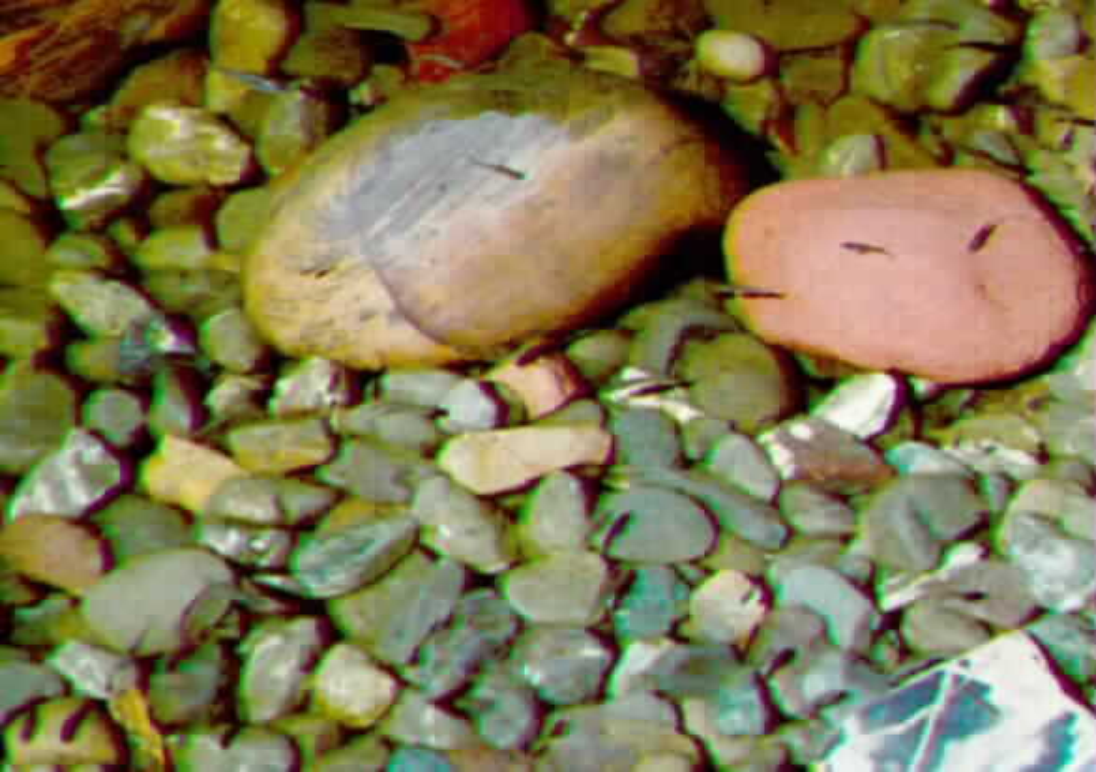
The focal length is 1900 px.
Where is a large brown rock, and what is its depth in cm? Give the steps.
Pixel: (480, 218)
Opposite edges: (244, 293), (716, 143)
Size in the image = sqrt((716 - 244)^2 + (293 - 143)^2) = 495 px
Actual size: about 25.2 cm
Depth = focal length * actual size / size in the image = 1900 * 25.2 / 495 = 96.7 cm
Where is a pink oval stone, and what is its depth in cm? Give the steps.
Pixel: (911, 274)
Opposite edges: (724, 248), (1091, 293)
Size in the image = sqrt((1091 - 724)^2 + (293 - 248)^2) = 370 px
Actual size: about 18.4 cm
Depth = focal length * actual size / size in the image = 1900 * 18.4 / 370 = 94.5 cm
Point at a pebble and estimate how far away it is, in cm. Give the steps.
Pixel: (521, 454)
Opposite edges: (439, 465), (611, 441)
Size in the image = sqrt((611 - 439)^2 + (465 - 441)^2) = 174 px
Actual size: about 8.5 cm
Depth = focal length * actual size / size in the image = 1900 * 8.5 / 174 = 92.8 cm
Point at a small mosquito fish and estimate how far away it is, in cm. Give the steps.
Pixel: (257, 81)
Opposite edges: (218, 68), (287, 90)
Size in the image = sqrt((287 - 218)^2 + (90 - 68)^2) = 72 px
Actual size: about 4.0 cm
Depth = focal length * actual size / size in the image = 1900 * 4.0 / 72 = 105.6 cm
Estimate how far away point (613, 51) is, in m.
1.053
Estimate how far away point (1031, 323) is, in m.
0.932
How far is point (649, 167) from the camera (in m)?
0.966
